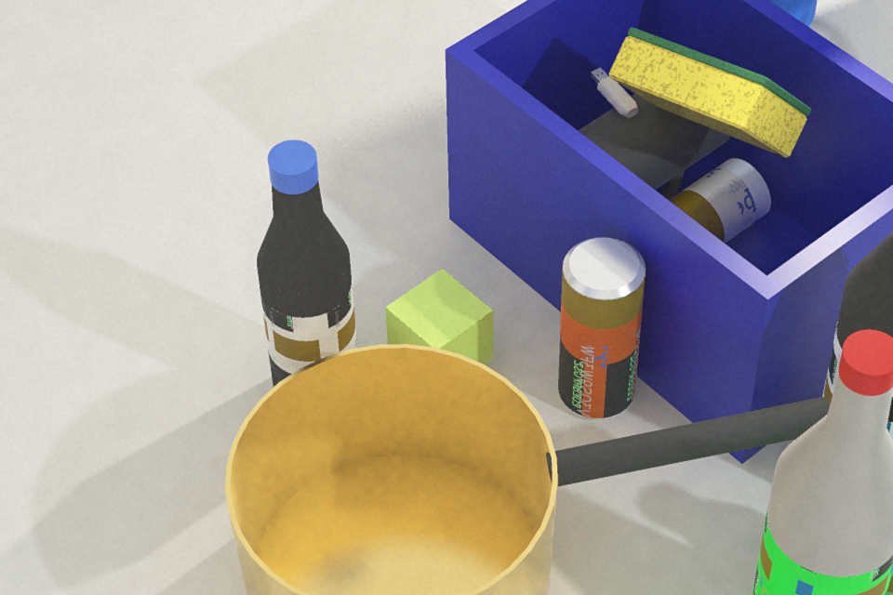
Query: what depth is the bottle at x=302, y=268 at
Result: 1.28 metres.
Query: From the camera, how far is the cube at x=442, y=319?
Result: 1.38 metres.
Query: Determine whether the plug at x=615, y=94 is positioned at a distance of less than 2.1 metres from the camera.
Result: Yes.
Query: How big is the depth gap between the point at x=339, y=103 and the sponge at x=710, y=92?
Result: 0.26 metres.
Query: Find the distance between the point at x=258, y=217 and the camera.
Result: 1.52 metres.
Query: distance from camera to the point at x=59, y=363?
Result: 1.43 metres.
Query: Find the distance between the point at x=638, y=210 and the camera.
Result: 1.30 metres.
Query: Measure the cube at x=442, y=319 to the sponge at x=710, y=92, straight line.
Result: 0.24 metres.
